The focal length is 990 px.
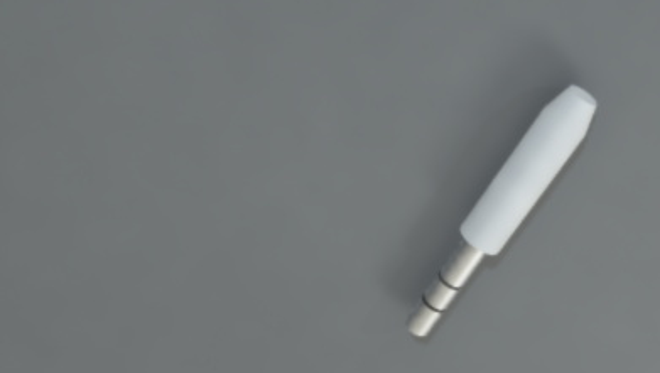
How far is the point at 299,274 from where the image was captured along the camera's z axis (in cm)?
24.2

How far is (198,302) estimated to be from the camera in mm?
250

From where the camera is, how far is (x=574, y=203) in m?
0.221

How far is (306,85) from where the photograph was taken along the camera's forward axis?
0.219 metres

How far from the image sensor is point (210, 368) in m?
0.259

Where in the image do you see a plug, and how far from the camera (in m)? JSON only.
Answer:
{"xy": [508, 200], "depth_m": 0.212}

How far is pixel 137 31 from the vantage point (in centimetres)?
22.0

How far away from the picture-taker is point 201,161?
0.762 feet
